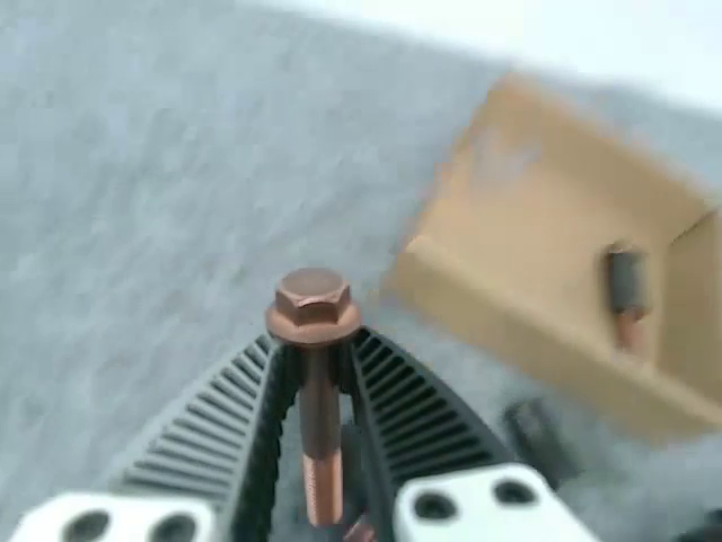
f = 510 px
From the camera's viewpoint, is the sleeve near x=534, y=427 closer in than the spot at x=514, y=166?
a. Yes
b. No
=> a.
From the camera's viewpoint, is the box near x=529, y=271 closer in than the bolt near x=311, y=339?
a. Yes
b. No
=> b.
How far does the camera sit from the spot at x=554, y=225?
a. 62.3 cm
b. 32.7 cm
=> b.
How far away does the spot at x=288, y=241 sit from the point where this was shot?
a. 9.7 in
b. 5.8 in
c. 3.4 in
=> a.
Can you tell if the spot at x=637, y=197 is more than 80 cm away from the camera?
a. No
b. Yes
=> a.
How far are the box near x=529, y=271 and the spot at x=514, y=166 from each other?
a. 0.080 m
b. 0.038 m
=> a.
